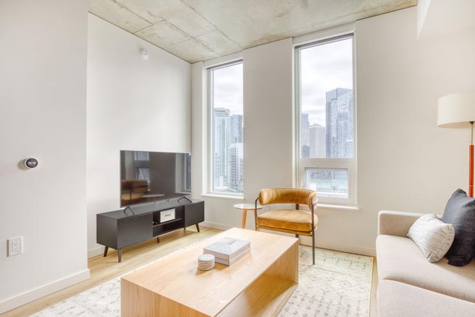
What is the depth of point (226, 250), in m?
1.807
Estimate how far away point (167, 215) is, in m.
3.307
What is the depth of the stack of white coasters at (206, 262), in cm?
161.2
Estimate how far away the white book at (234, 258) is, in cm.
172.6
